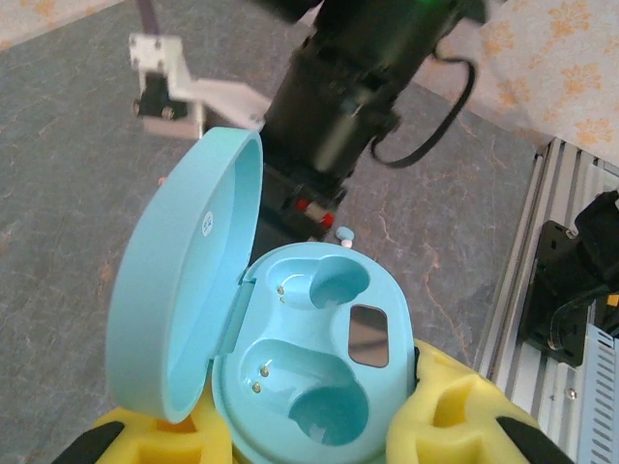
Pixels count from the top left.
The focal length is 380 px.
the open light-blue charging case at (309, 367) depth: 3.0 in.
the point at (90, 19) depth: 22.7 in.
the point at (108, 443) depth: 2.3 in.
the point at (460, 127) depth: 24.3 in.
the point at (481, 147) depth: 23.6 in.
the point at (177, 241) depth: 2.0 in.
